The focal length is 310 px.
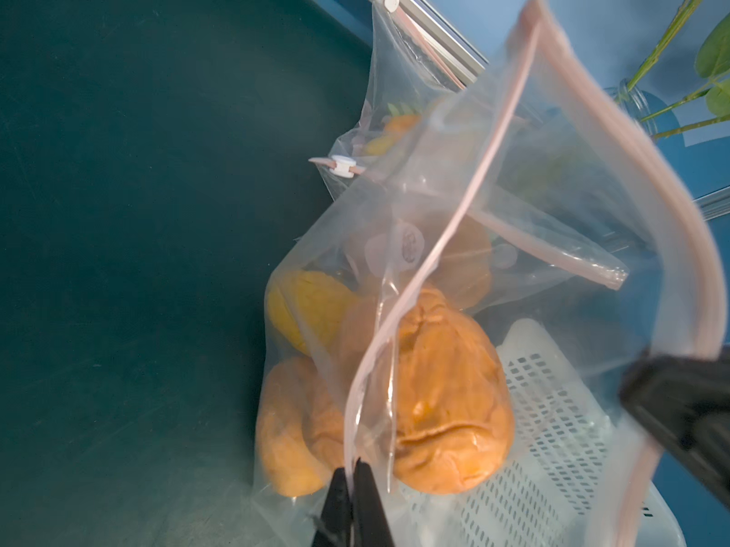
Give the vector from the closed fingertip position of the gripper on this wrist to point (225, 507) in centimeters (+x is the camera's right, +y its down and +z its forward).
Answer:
(-9.7, 10.2, 11.5)

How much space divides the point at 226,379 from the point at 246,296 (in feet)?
0.210

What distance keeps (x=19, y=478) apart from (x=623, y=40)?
2.277ft

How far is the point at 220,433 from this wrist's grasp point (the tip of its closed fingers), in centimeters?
17.2

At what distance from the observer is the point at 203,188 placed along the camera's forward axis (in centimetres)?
25.8

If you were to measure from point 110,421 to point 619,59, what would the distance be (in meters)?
0.657

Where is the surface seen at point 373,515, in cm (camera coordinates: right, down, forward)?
(0.2, 5.2, 6.7)

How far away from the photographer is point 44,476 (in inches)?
6.49

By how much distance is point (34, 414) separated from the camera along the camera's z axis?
17.0cm

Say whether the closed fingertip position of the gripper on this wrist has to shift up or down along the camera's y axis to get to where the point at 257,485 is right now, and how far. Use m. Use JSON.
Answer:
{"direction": "down", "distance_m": 0.095}

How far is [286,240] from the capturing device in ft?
0.938

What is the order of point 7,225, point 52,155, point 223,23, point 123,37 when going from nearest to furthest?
point 7,225 < point 52,155 < point 123,37 < point 223,23

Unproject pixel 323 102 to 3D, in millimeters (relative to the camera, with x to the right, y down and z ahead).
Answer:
(-48, -180, 354)

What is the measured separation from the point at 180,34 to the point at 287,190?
0.528 feet

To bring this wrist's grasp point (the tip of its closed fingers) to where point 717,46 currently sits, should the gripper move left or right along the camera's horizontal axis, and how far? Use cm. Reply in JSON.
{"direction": "right", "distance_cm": 34.0}

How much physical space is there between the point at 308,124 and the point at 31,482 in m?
0.340

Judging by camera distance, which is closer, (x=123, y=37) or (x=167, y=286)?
(x=167, y=286)

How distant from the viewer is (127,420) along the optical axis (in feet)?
0.629

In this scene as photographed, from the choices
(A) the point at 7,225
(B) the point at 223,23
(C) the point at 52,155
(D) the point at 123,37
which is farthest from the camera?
(B) the point at 223,23

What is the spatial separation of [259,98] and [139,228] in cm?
17.0

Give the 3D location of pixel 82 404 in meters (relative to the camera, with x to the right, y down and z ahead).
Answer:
(-0.180, 0.078, 0.182)

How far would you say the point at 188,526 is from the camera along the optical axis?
19.4cm

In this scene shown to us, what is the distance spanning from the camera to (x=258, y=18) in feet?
1.105

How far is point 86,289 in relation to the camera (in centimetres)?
19.9

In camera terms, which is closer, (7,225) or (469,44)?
(7,225)

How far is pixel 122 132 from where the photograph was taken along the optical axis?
0.236m
